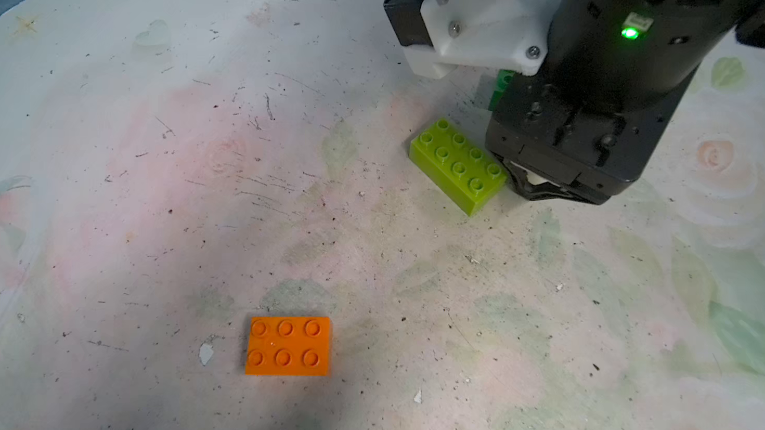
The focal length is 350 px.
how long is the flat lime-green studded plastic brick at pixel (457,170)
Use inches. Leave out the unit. 2.5
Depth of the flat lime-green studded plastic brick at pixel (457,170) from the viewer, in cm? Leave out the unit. 23.2
